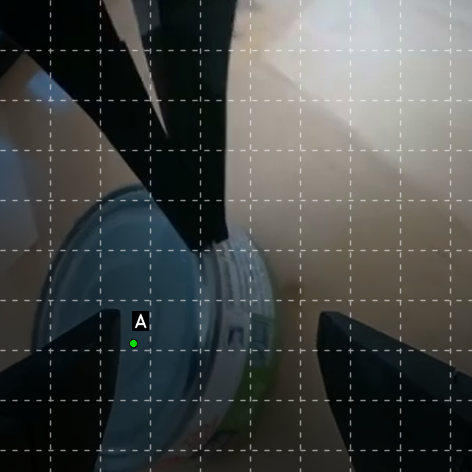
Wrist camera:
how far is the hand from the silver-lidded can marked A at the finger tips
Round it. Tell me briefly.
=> My estimate: 3cm.
